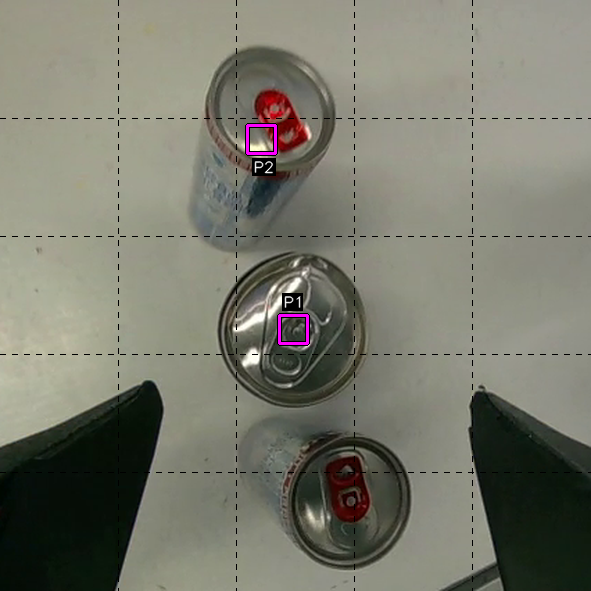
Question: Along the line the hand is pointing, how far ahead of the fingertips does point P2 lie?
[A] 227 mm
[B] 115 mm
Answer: [B]

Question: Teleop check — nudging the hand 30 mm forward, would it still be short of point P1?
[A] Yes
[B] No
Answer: [A]

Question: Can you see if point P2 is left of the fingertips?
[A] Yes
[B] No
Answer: [A]

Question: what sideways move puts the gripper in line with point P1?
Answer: left: 10 mm

